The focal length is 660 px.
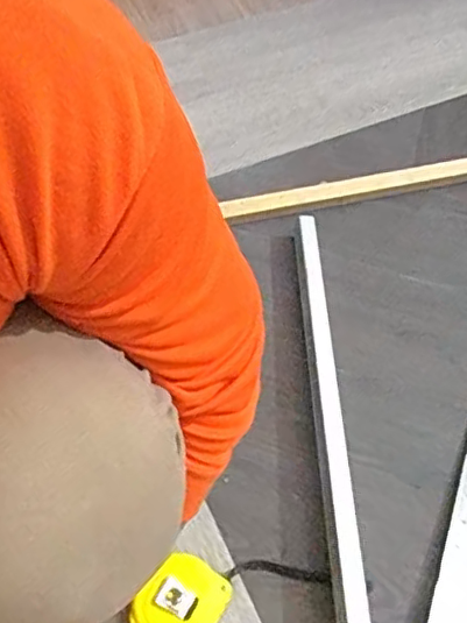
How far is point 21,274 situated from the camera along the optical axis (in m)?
0.263

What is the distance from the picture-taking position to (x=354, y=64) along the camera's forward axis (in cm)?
99.5

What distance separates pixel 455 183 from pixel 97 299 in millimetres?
695

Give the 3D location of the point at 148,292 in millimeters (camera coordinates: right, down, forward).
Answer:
(-40, -9, 311)

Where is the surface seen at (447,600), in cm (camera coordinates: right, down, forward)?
(18.9, 25.3, 60.4)

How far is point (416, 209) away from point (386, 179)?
56 millimetres

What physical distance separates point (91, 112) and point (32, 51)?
0.031 metres

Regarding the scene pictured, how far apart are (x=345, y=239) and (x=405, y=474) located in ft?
0.944

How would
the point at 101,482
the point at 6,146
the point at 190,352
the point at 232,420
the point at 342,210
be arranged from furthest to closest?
the point at 342,210 > the point at 232,420 > the point at 190,352 > the point at 101,482 > the point at 6,146

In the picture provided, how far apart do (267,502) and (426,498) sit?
157 mm

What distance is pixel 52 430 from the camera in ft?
0.876

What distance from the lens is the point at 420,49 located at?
100.3 cm

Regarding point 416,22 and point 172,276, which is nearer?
point 172,276

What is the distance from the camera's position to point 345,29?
1.046 meters

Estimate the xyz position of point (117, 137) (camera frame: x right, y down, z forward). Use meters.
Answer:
(-0.045, -0.066, 0.248)

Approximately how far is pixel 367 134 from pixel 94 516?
0.790 meters

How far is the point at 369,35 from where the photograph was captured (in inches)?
40.57

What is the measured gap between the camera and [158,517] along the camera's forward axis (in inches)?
12.06

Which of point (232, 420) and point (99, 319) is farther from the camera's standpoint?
point (232, 420)

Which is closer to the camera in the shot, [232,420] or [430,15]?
[232,420]

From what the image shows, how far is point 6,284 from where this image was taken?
0.264 metres

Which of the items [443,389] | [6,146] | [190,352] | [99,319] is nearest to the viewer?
[6,146]

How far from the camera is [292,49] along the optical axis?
102.7 cm
